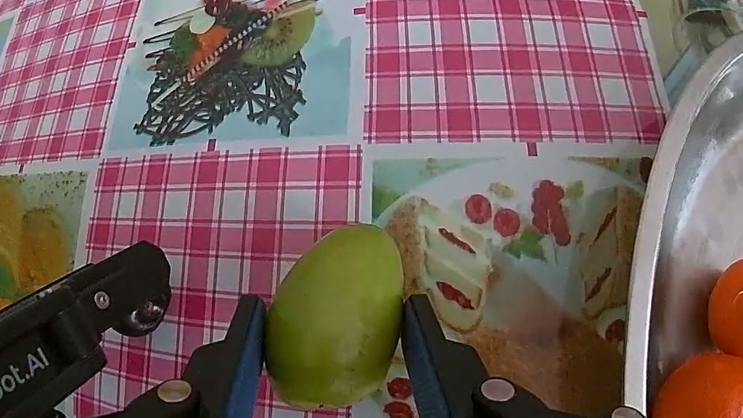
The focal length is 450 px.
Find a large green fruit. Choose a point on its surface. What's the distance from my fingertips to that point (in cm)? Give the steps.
Where the fingertips would meet: at (333, 316), depth ~ 12.9 cm
Large green fruit: at (333, 318), depth ~ 10.8 cm
Ahead = object depth - fingertip depth = 10.8 - 12.9 = -2.1 cm
Right of the fingertips ~ 0.0 cm
Down from the fingertips ~ -0.6 cm
Total distance = sqrt(ahead**2 + right**2 + down**2) = sqrt((-2.1)**2 + 0.0**2 + (-0.6)**2) = 2.2 cm
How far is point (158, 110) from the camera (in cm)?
19.1
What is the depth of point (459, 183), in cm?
15.1
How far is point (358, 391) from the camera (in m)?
0.109
